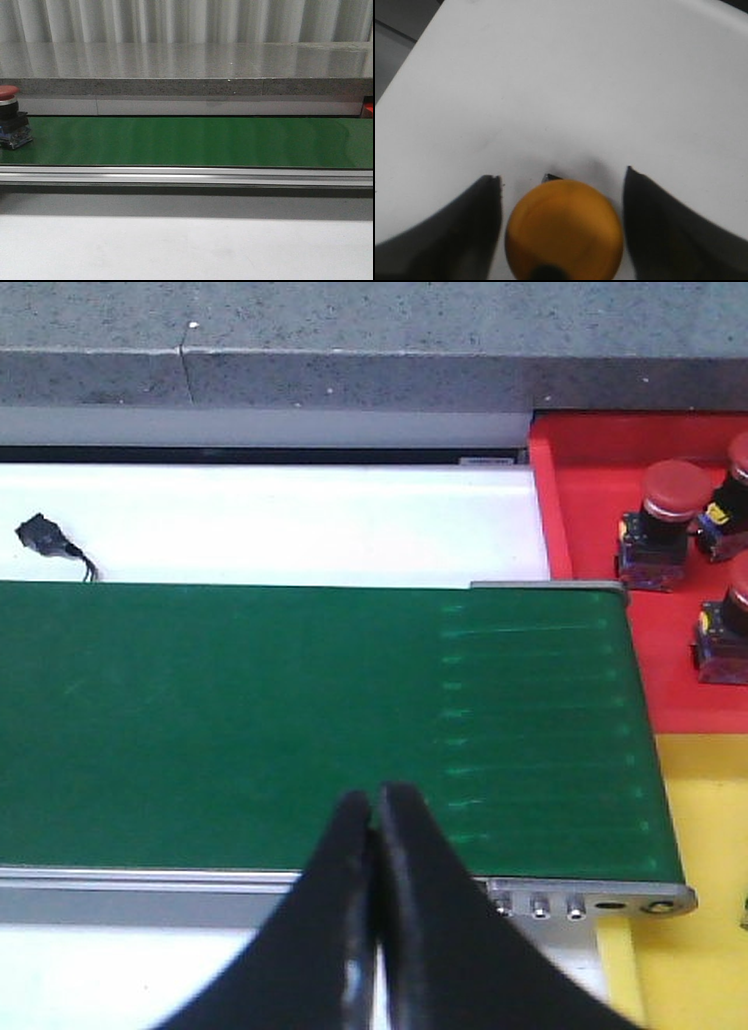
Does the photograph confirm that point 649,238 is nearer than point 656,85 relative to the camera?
Yes

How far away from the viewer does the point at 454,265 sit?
77mm

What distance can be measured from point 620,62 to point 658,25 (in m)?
0.036

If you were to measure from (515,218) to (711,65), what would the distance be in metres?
0.157

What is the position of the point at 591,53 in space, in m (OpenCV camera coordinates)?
(0.019, -0.047, 0.182)

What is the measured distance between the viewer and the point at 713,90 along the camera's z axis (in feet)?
0.589

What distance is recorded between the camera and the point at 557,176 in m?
0.167

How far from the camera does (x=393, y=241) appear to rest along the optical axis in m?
0.071

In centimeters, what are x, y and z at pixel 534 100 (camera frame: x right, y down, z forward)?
(-1.7, -1.6, 17.5)

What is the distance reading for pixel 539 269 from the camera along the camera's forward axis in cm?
8.9

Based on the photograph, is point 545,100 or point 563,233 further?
point 545,100

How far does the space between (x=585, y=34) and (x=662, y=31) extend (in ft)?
0.164

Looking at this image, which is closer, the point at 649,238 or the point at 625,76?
the point at 649,238

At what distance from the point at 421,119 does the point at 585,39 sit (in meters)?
0.112

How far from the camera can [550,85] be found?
0.177 metres

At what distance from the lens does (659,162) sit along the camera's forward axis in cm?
17.0

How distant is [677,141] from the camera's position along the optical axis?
0.173m

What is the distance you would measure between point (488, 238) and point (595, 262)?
0.039m

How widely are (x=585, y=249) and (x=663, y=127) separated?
10.7 centimetres

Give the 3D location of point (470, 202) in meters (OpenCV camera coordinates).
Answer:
(-0.030, 0.025, 0.093)

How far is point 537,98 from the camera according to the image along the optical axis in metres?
0.175
